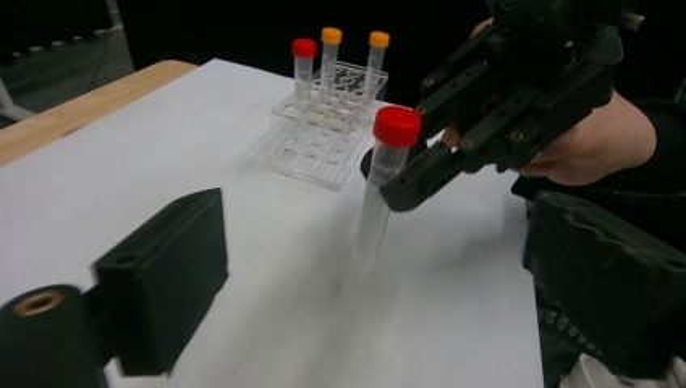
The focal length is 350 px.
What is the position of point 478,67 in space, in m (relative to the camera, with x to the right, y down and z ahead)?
(0.076, -0.072, 0.198)

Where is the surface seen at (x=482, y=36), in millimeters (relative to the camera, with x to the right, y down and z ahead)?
(81, -92, 203)

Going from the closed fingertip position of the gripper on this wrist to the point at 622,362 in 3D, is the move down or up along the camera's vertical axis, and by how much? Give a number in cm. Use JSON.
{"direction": "down", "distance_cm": 2.3}

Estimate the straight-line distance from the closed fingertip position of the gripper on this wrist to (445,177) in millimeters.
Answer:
79

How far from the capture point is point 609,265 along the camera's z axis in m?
0.065

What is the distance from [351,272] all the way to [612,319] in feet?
0.767

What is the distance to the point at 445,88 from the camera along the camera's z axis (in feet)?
0.652

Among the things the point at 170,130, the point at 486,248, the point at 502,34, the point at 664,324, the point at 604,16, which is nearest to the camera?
the point at 664,324

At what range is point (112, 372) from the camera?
21.4cm

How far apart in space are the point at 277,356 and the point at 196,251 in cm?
18.2

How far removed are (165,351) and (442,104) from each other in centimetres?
17.5

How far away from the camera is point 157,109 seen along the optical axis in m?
0.447

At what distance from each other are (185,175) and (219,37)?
1.035 meters

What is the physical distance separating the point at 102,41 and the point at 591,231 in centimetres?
268.7

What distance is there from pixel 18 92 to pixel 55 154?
1.728 meters

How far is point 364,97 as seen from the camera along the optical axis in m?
0.388

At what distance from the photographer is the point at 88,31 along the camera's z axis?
2064mm

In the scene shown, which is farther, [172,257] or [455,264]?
[455,264]

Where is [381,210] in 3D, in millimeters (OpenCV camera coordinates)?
(21, 9, 191)

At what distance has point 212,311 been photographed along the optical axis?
9.88 inches

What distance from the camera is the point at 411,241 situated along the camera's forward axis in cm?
32.6

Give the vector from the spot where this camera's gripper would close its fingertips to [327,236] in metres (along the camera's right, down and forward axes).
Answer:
(-0.023, 0.031, 0.204)

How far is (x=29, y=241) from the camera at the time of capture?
276mm

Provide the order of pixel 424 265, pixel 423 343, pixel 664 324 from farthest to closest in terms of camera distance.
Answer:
pixel 424 265 → pixel 423 343 → pixel 664 324

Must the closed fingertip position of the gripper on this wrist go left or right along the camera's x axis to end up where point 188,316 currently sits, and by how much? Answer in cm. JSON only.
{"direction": "left", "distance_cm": 4.3}

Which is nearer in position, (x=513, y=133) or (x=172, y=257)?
(x=172, y=257)
